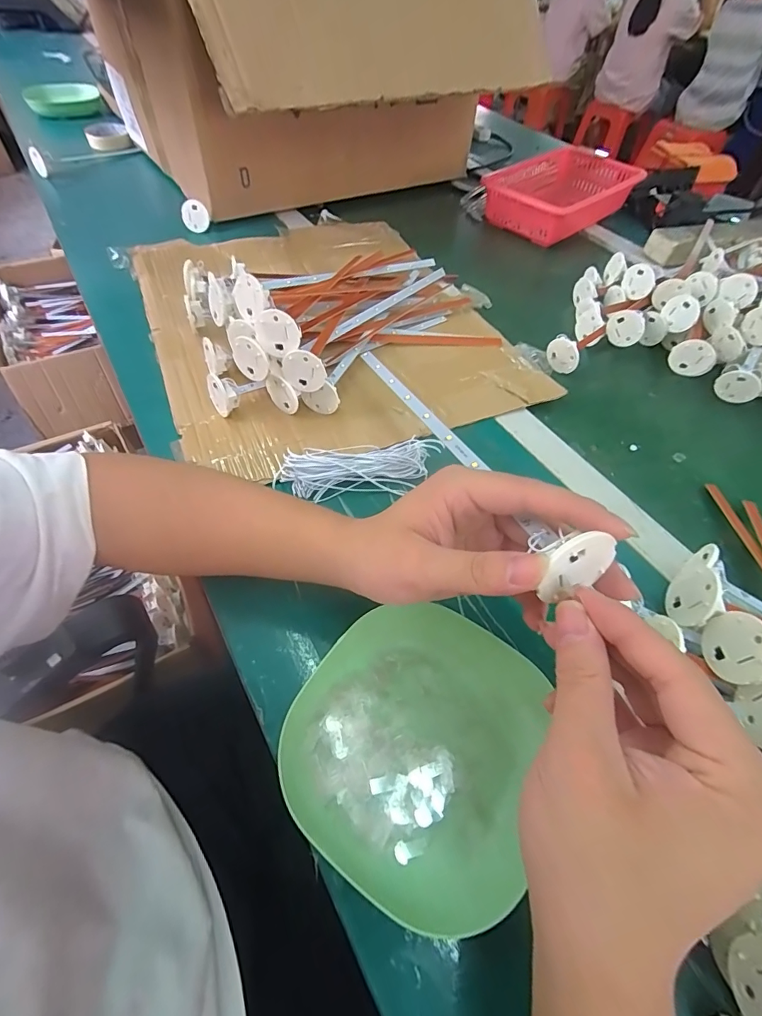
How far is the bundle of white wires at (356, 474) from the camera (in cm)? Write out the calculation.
Edges: (272, 481), (426, 465)
True size ≈ 13.2 cm
Size in pixels = √((426 − 272)² + (481 − 465)²) = 155 px
Focal length ≈ 440 px
Depth = focal length × true size ÷ size in pixels = 440 × 13.2 ÷ 155 = 37.5 cm
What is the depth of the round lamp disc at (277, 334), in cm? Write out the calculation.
Edges: (263, 311), (290, 352)
True size ≈ 4.1 cm
Size in pixels = √((290 − 263)² + (352 − 311)²) = 49 px
Depth = focal length × true size ÷ size in pixels = 440 × 4.1 ÷ 49 = 36.8 cm
